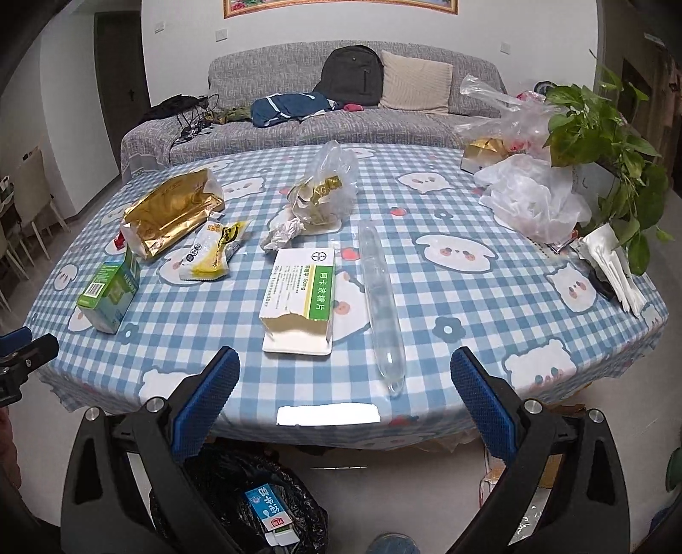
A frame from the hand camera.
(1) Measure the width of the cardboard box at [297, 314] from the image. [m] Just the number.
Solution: 0.062
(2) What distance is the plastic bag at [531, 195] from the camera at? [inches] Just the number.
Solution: 13.4
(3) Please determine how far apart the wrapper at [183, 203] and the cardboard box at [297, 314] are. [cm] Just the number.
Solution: 29.2
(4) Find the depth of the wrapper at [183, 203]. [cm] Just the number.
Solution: 34.4
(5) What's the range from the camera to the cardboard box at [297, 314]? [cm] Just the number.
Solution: 21.6
